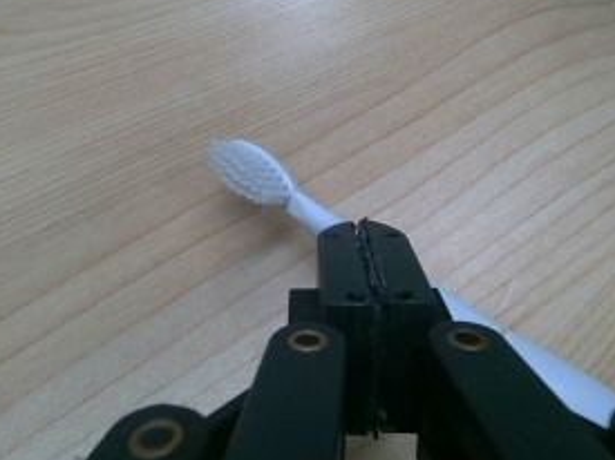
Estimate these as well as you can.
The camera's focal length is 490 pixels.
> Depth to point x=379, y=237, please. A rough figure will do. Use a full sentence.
Looking through the camera, point x=379, y=237 is about 10 centimeters away.
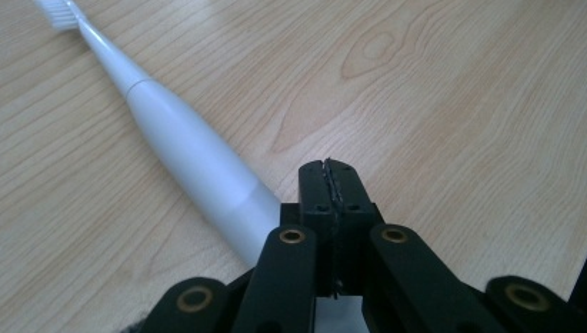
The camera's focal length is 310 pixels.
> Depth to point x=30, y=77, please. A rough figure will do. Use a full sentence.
Looking through the camera, point x=30, y=77 is about 15 centimeters away.
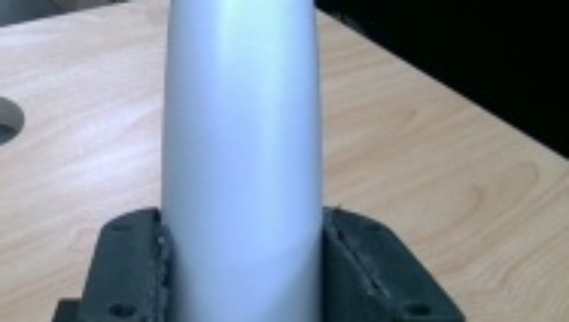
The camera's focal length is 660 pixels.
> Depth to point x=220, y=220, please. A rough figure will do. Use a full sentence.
Looking through the camera, point x=220, y=220 is about 9 centimeters away.
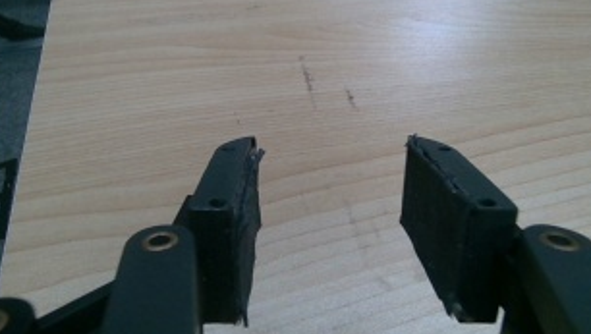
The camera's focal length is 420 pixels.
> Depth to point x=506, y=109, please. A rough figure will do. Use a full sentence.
Looking through the camera, point x=506, y=109 is about 23 centimeters away.
